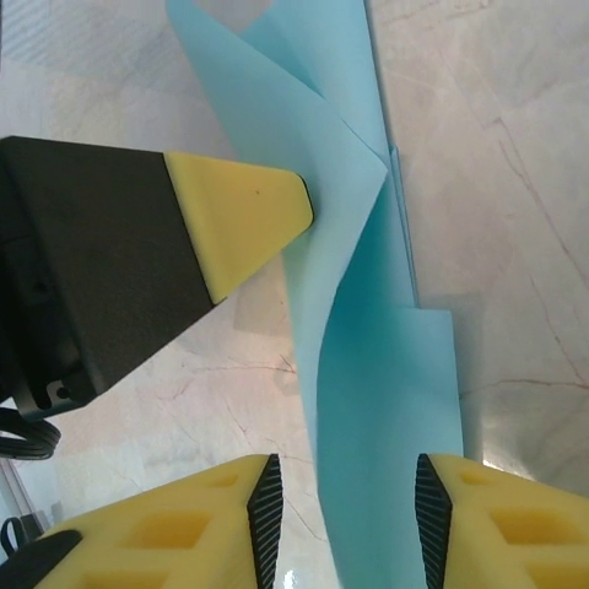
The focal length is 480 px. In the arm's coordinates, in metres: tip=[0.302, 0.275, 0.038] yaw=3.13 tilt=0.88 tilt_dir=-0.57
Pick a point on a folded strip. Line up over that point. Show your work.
Folded strip: pixel (377, 405)
Spot straight below the gripper: (433, 442)
Gap right in the image ≈ -0.017 m
Gap up in the image ≈ 0.006 m
Image right, in the arm's axes = (cos(yaw), sin(yaw)) = (cos(3.13), sin(3.13)) = (-1.000, 0.012)
Image up, in the arm's axes = (-sin(yaw), cos(yaw)) = (-0.012, -1.000)
Move = gap right · image right + gap up · image up = -0.017 · (-1.000, 0.012) + 0.006 · (-0.012, -1.000) = (0.017, -0.006) m
Goal = tip + move = (0.302, 0.275) + (0.017, -0.006) = (0.319, 0.269) m
Length of the move = √(0.017² + (-0.006)²) = 0.018 m
Lined up already (within 0.02 m)? 0.018 < 0.02, so yes
